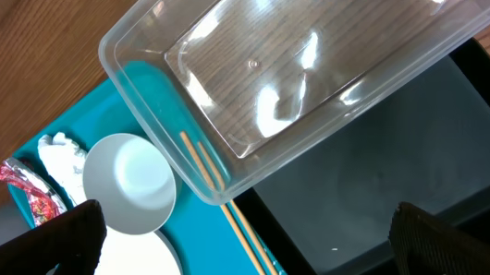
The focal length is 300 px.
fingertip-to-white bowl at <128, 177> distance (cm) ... 33.3
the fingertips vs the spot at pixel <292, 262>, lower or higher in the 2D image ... higher
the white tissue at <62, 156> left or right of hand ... left
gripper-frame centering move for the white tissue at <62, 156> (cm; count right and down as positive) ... [-23.9, 14.6]
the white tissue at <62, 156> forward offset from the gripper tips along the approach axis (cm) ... 25.0
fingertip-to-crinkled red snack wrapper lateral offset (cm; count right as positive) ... -31.2
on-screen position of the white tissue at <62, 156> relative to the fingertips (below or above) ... above
